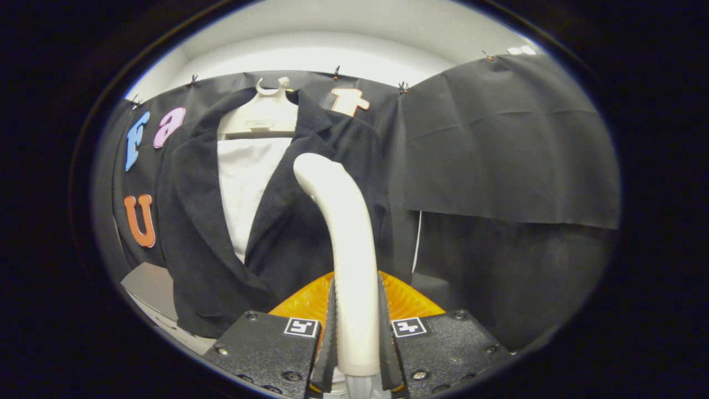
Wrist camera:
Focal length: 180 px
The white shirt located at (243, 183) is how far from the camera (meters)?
It's about 0.200m away.
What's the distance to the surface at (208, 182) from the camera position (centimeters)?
The depth is 17.2cm.
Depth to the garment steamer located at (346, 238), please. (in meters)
0.112m, roughly.
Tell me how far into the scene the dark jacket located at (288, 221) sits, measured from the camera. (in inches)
The depth is 8.4in.
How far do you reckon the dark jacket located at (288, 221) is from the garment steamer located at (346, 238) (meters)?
They're about 0.129m apart.
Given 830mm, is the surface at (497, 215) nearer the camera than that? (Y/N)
Y
